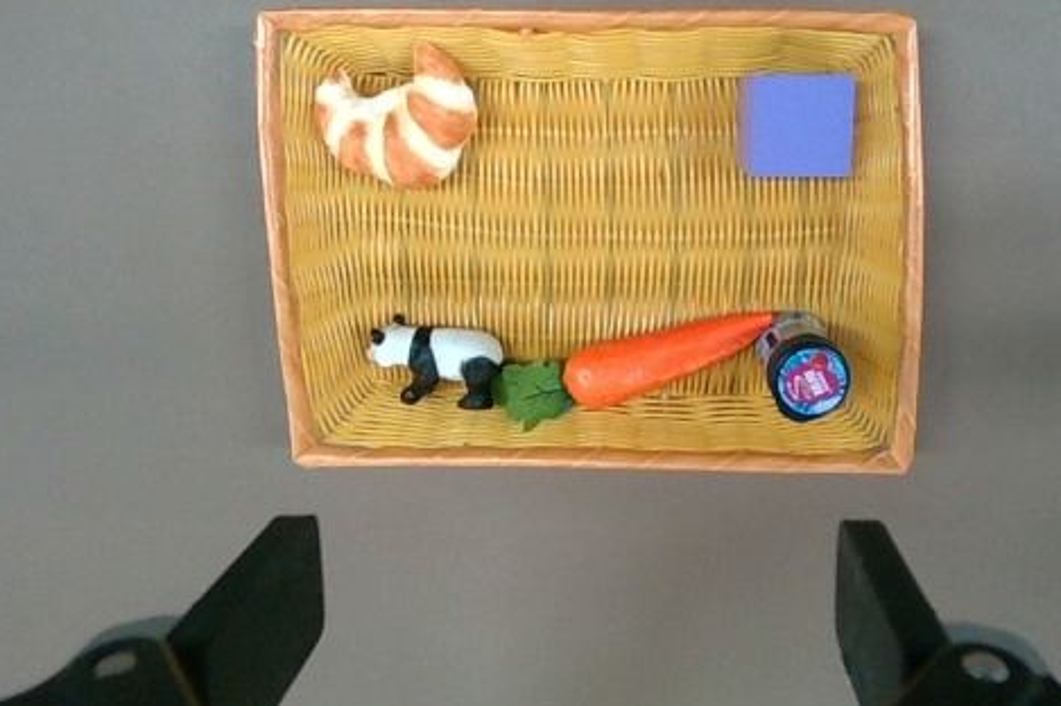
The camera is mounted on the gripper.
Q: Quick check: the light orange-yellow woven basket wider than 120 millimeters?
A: Yes.
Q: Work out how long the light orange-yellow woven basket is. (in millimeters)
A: Roughly 399 millimeters.
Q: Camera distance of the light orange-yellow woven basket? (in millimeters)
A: Roughly 527 millimeters.
